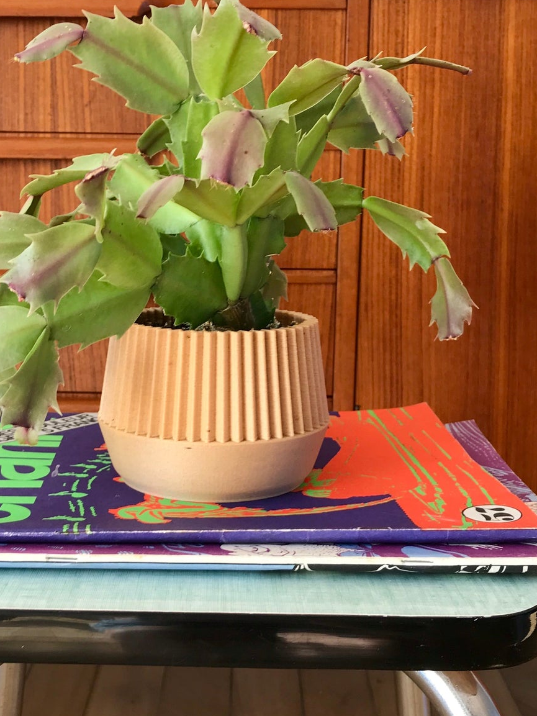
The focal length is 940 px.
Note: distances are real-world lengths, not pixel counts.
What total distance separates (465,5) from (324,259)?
31 cm

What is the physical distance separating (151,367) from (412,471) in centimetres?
17

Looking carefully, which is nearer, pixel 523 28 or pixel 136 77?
pixel 136 77

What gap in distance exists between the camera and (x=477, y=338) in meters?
1.10

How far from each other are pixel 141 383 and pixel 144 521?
7cm

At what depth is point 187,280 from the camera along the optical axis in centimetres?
47

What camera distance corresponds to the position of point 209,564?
0.42m

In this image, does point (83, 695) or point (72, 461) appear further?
point (83, 695)

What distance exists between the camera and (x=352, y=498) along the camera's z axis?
49 cm

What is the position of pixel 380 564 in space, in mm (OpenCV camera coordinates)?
(50, 92, 425)

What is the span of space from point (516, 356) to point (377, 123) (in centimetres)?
74

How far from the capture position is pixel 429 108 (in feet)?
3.47

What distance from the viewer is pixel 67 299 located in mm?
429

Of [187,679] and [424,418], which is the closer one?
[424,418]

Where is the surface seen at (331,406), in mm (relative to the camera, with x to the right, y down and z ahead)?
(73, 57, 1108)

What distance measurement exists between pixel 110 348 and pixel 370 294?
0.63 meters

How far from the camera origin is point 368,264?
42.7 inches

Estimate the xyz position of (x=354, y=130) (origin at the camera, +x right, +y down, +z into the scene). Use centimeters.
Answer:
(4, -12, 49)

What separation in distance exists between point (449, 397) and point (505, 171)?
0.86 feet

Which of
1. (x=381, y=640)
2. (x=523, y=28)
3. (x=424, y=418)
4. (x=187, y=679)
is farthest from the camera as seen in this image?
(x=187, y=679)

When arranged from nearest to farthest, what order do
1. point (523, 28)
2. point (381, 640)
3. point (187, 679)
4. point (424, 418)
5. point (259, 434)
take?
1. point (381, 640)
2. point (259, 434)
3. point (424, 418)
4. point (523, 28)
5. point (187, 679)

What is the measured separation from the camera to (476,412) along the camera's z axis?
1118 mm

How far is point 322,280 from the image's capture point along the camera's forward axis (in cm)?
109
